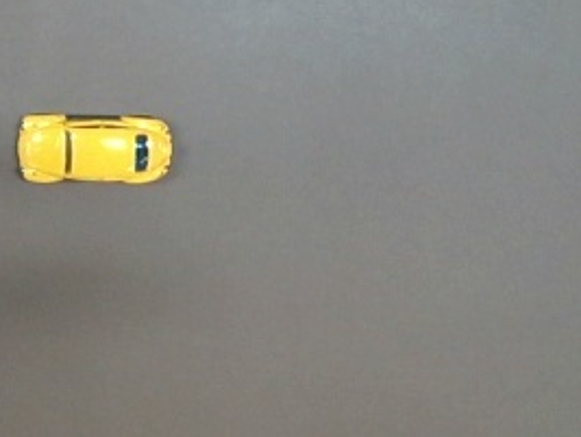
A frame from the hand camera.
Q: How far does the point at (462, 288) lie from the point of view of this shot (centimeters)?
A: Around 64 cm
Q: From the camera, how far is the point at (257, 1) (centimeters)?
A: Around 58 cm
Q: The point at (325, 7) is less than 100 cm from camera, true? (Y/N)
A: Y
